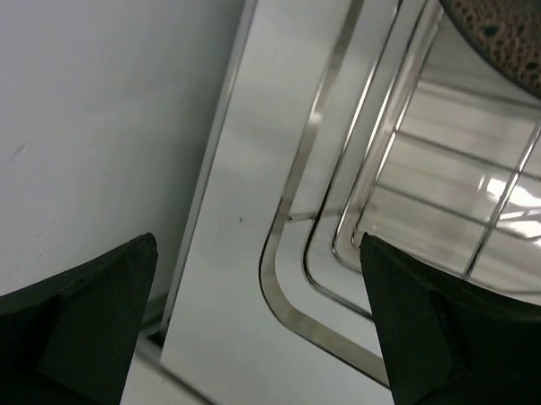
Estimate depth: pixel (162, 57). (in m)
I'd say 0.327 m.
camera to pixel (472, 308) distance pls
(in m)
It's 0.068 m away.
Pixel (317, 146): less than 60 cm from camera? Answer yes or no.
Yes.
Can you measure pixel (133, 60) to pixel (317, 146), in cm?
About 18.3 cm apart.
